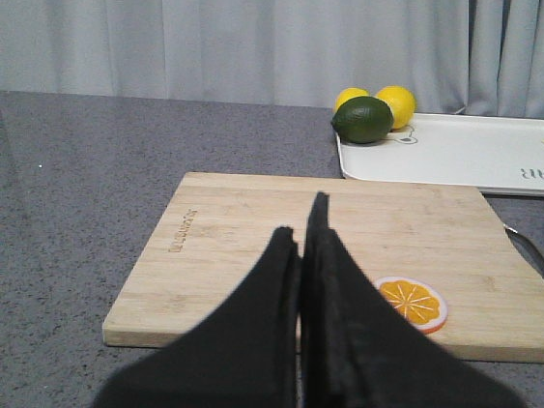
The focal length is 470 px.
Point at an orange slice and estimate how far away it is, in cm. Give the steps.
Pixel: (415, 299)
Opposite edges: (392, 276), (442, 326)
Apparent span = √((442 − 392)² + (326 − 276)²) = 71 px
Real span ≈ 5.6 cm
Depth = focal length × real span ÷ apparent span = 470 × 5.6 ÷ 71 = 37.1 cm
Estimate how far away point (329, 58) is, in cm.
82.0
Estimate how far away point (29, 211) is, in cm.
47.5
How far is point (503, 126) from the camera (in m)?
0.79
